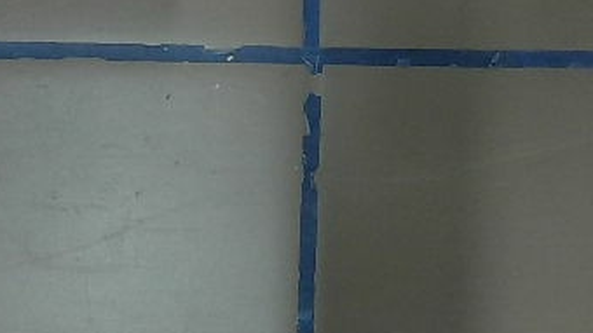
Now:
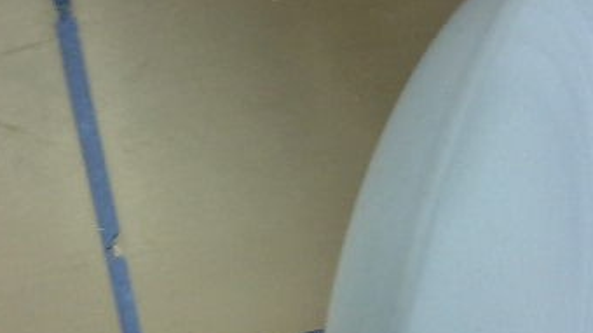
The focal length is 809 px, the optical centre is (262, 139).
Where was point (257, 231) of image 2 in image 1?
[29, 316]
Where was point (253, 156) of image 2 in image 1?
[34, 245]
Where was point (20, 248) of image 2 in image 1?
out of view
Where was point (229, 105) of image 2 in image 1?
[19, 196]
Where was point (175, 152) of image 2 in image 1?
out of view
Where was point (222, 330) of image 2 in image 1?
out of view
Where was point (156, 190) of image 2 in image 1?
out of view
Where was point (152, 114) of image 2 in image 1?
out of view
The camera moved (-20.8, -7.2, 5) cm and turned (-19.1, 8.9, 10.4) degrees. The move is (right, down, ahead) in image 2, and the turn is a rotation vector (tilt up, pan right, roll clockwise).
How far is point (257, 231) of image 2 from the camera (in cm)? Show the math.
In image 1: (29, 316)
Lens distortion: small
With the camera's turn undone = (29, 316) rotated by (19.1, -8.9, -10.4) degrees = (-94, 98)
Disparity in x = -94 - 257 = -351 px
Pixels from centre = -94 - 262 = -356 px
Depth = (focal length * move right - pixels from centre * move ahead) / disparity = (809 * (-20.8) - (-356) * 5) / (-351) = (-16827.2 - (-1780)) / (-351) = -15047.2 / (-351) = 42.9 cm
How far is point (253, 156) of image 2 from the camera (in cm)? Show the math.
In image 1: (34, 245)
Lens distortion: small
With the camera's turn undone = (34, 245) rotated by (19.1, -8.9, -10.4) degrees = (-111, 26)
Disparity in x = -111 - 253 = -364 px
Pixels from centre = -111 - 262 = -373 px
Depth = (focal length * move right - pixels from centre * move ahead) / disparity = (809 * (-20.8) - (-373) * 5) / (-364) = (-16827.2 - (-1865)) / (-364) = -14962.2 / (-364) = 41.1 cm
